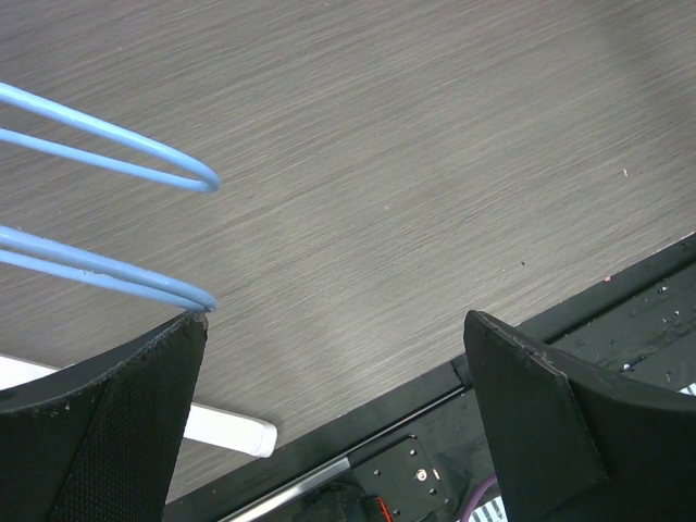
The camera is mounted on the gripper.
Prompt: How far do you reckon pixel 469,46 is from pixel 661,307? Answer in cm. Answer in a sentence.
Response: In the real scene, pixel 469,46 and pixel 661,307 are separated by 37.1 cm, point to point.

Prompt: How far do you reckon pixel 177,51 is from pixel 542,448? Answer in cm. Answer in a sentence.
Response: In the real scene, pixel 177,51 and pixel 542,448 are separated by 54.5 cm, point to point.

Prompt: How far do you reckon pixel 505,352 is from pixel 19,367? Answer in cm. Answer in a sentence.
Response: In the real scene, pixel 505,352 and pixel 19,367 are separated by 46.1 cm, point to point.

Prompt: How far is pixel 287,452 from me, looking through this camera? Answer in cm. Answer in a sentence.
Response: Pixel 287,452 sits 42.3 cm from the camera.

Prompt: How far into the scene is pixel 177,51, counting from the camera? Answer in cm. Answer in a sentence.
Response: Seen from the camera, pixel 177,51 lies at a depth of 49.0 cm.

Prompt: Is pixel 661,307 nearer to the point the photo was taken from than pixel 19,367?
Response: Nope.

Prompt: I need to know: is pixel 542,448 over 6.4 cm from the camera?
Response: Yep.

